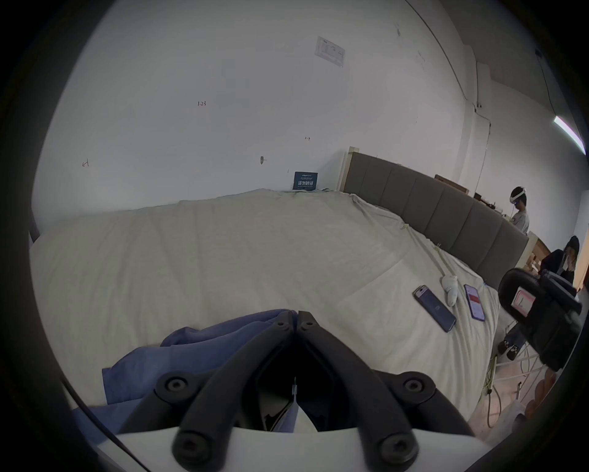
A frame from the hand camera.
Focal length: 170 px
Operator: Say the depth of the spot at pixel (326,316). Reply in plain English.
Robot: The spot at pixel (326,316) lies at roughly 323 mm from the camera.
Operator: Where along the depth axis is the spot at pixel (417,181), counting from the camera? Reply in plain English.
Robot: In this image, the depth of the spot at pixel (417,181) is roughly 699 mm.
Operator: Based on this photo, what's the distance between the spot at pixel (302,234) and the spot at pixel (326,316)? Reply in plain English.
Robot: A string stretched from the spot at pixel (302,234) to the spot at pixel (326,316) would measure 313 mm.
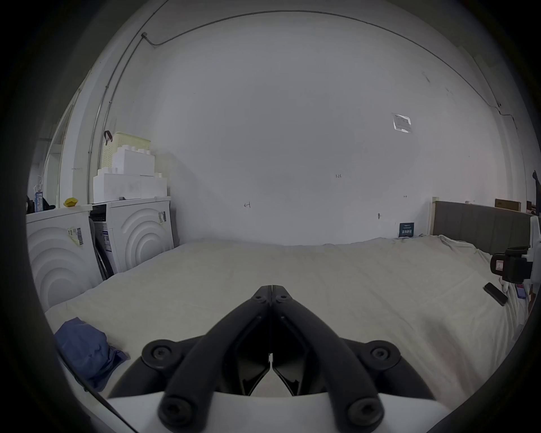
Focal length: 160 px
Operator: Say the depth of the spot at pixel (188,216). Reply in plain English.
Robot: The spot at pixel (188,216) lies at roughly 1190 mm from the camera.
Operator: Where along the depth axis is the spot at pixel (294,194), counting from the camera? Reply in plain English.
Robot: In this image, the depth of the spot at pixel (294,194) is roughly 1087 mm.
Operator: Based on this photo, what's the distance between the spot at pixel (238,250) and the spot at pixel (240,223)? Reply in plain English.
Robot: A string stretched from the spot at pixel (238,250) to the spot at pixel (240,223) would measure 277 mm.
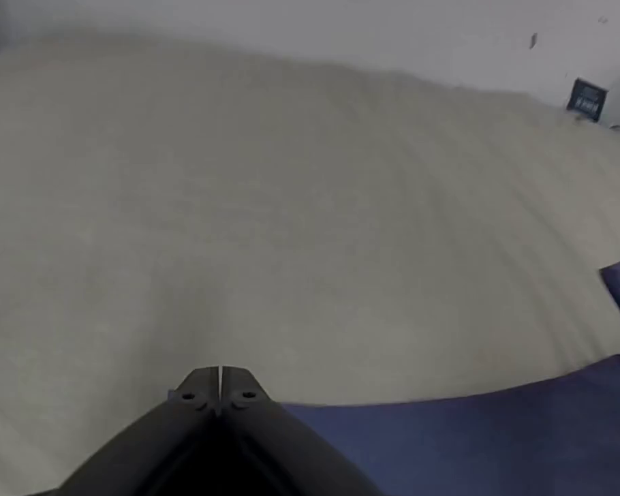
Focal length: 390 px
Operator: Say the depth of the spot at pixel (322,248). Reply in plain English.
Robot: The spot at pixel (322,248) lies at roughly 332 mm from the camera.
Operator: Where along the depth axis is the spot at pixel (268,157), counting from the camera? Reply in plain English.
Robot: In this image, the depth of the spot at pixel (268,157) is roughly 426 mm.
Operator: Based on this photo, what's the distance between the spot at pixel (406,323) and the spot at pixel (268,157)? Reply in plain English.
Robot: A string stretched from the spot at pixel (406,323) to the spot at pixel (268,157) would measure 240 mm.
